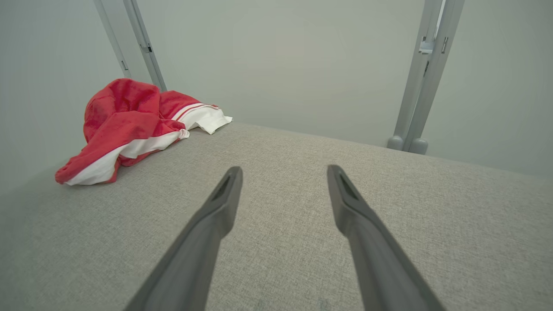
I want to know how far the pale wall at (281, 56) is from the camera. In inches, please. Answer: 24.3
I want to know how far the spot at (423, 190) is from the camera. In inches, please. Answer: 9.7
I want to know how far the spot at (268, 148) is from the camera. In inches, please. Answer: 13.5
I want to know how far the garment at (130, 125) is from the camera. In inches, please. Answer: 12.5
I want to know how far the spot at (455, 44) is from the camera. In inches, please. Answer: 17.2
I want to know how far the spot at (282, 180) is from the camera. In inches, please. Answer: 10.6
